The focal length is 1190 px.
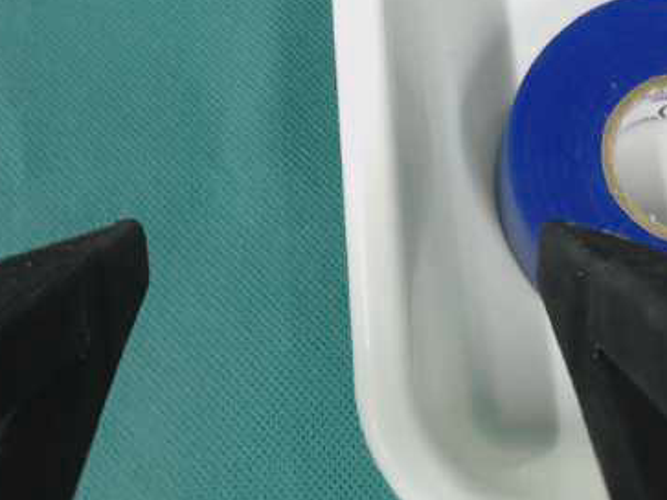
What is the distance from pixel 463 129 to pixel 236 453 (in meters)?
0.08

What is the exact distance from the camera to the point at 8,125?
260 mm

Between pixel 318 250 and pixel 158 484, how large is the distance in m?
0.06

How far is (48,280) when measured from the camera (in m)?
0.12

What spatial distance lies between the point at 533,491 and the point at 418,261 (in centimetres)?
4.6

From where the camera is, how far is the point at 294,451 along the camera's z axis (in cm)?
23.9

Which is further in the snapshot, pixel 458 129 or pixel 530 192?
pixel 458 129

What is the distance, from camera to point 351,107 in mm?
213

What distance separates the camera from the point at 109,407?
0.24 metres

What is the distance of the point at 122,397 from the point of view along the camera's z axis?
242 mm

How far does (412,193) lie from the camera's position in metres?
0.22

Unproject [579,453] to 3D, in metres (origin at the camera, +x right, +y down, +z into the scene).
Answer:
(0.047, 0.039, 0.230)

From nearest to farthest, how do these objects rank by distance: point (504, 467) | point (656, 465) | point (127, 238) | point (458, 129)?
point (656, 465) < point (127, 238) < point (504, 467) < point (458, 129)

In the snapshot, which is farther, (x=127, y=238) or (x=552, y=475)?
(x=552, y=475)

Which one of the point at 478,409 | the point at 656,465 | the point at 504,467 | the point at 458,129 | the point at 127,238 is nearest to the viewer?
the point at 656,465

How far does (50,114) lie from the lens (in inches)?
10.27

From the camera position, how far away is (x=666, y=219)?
251mm

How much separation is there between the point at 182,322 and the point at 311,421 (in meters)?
0.03

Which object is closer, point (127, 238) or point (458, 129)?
point (127, 238)

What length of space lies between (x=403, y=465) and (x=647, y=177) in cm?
9.6

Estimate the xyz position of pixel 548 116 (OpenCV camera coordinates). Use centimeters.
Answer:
(4.3, -2.7, 23.9)

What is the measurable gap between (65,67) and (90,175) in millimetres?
27

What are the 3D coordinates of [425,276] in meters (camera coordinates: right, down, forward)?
(0.017, 0.005, 0.223)
